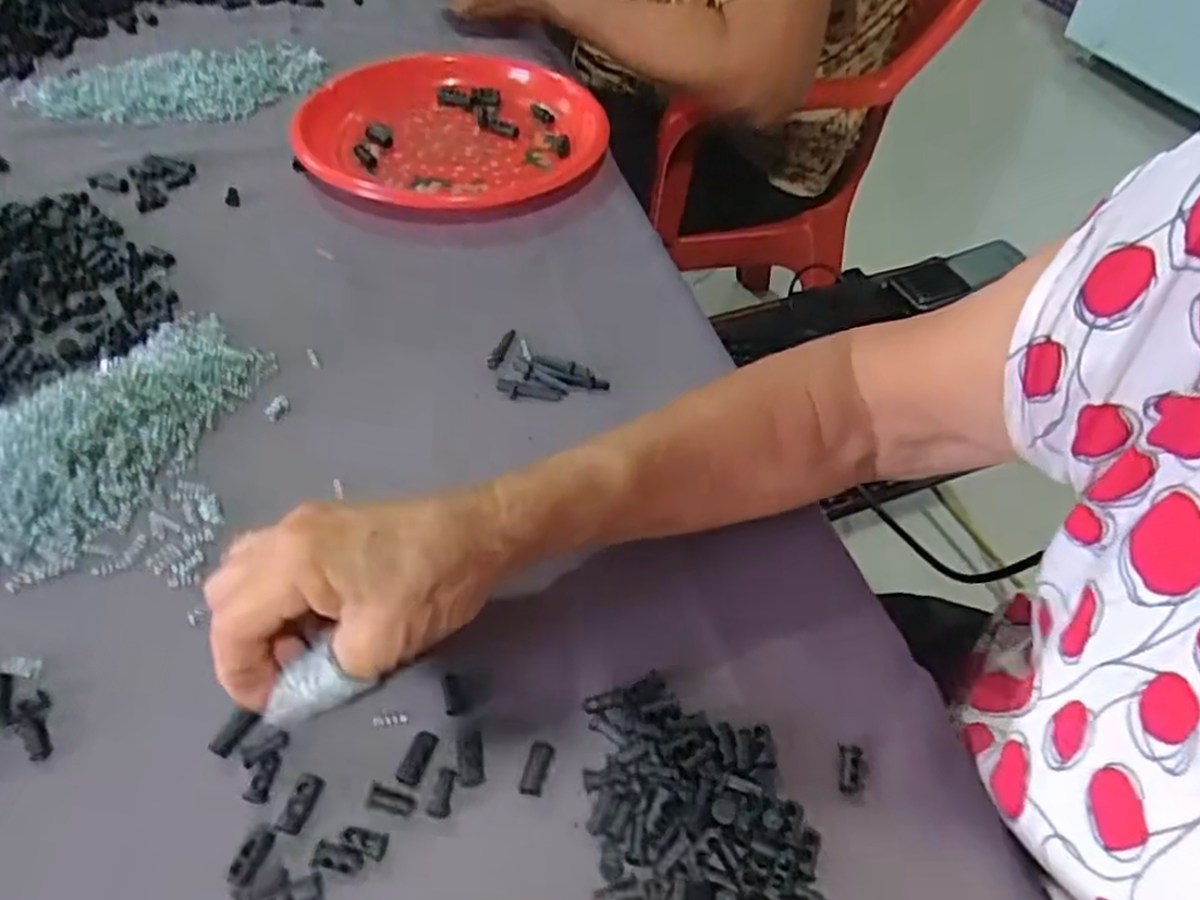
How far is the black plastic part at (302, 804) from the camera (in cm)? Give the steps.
Endpoints: (316, 775), (284, 833)
True span ≈ 2.4 cm
Span in the image = √((316 − 284)² + (833 − 775)²) = 66 px
Focal length ≈ 780 px
Depth = focal length × true span / span in the image = 780 × 2.4 / 66 = 28.4 cm
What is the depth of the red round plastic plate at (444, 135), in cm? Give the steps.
Endpoints: (289, 131), (609, 131)
True span ≈ 24.6 cm
Span in the image = 609 − 289 = 320 px
Depth = focal length × true span / span in the image = 780 × 24.6 / 320 = 60.0 cm
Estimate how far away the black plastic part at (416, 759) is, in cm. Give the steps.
Endpoints: (429, 731), (404, 784)
True span ≈ 2.2 cm
Span in the image = √((429 − 404)² + (784 − 731)²) = 59 px
Depth = focal length × true span / span in the image = 780 × 2.2 / 59 = 29.1 cm
